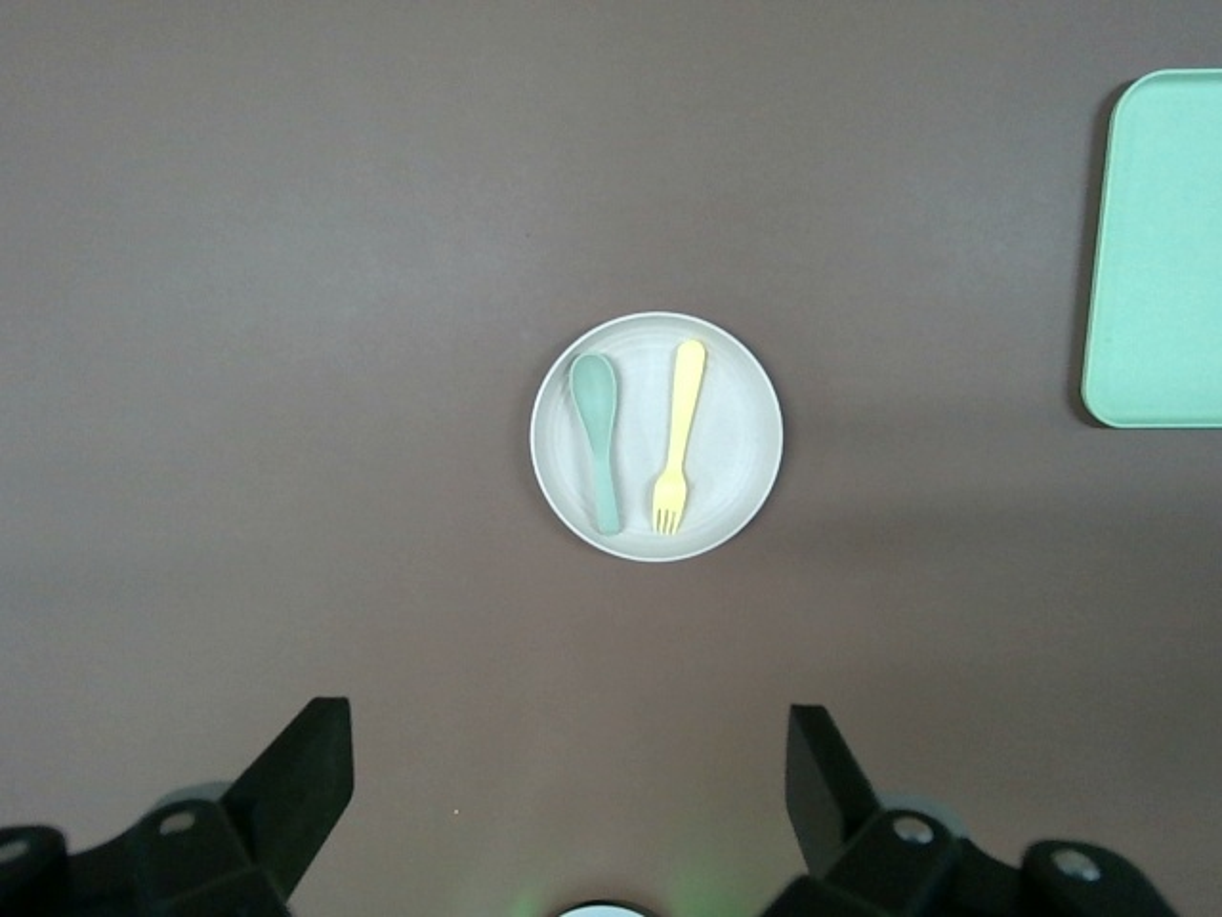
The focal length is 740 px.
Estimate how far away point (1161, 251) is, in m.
0.56
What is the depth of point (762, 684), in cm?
63.5
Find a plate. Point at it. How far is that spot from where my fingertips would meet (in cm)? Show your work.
Where the fingertips would meet: pixel (570, 746), depth ≈ 16.4 cm
Plate: pixel (736, 434), depth ≈ 59.7 cm
Ahead = object depth - fingertip depth = 59.7 - 16.4 = 43.3 cm
Right of the fingertips ≈ 10.6 cm
Down from the fingertips ≈ -8.8 cm
Total distance = sqrt(ahead^2 + right^2 + down^2) = sqrt(43.3^2 + 10.6^2 + (-8.8)^2) = 45.4 cm
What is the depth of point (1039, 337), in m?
0.58
